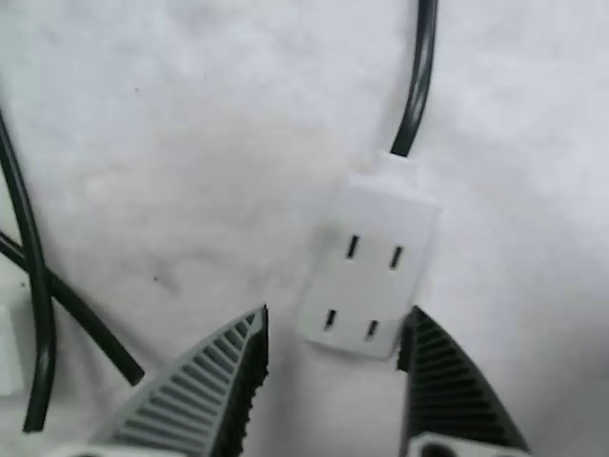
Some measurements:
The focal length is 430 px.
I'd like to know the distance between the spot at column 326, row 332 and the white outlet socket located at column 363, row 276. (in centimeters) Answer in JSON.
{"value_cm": 2.3}
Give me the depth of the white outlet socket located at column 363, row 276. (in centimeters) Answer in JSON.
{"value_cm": 13.8}
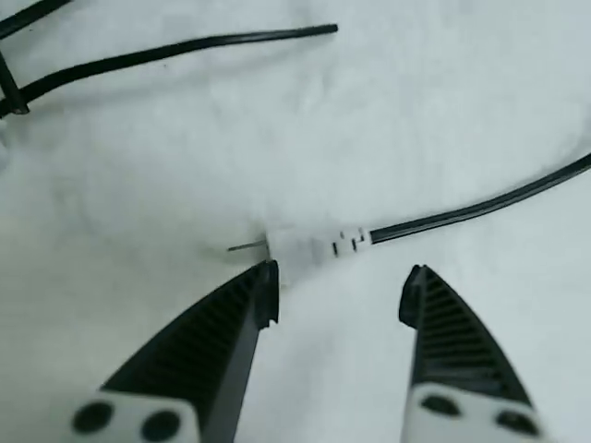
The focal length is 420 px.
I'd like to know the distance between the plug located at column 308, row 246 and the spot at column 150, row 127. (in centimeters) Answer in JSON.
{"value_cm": 7.9}
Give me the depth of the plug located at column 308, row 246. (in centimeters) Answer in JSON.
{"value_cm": 16.7}
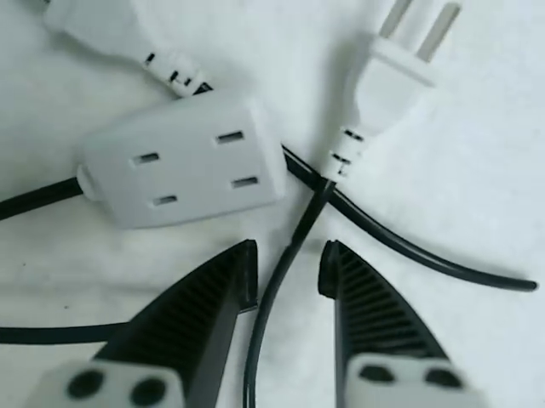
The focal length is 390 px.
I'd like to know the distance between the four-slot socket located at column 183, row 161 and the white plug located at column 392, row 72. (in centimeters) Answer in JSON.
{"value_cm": 6.1}
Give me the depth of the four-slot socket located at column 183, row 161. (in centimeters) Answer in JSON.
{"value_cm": 10.1}
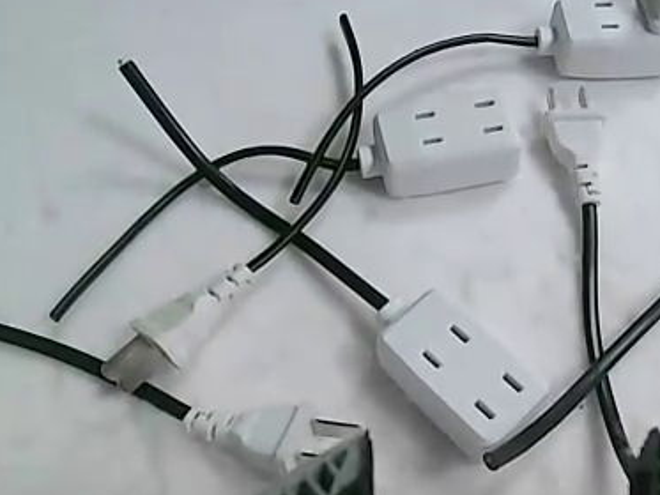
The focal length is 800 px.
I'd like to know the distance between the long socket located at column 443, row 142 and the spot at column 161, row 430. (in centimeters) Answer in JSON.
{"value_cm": 11.7}
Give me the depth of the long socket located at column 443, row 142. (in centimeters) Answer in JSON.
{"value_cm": 24.6}
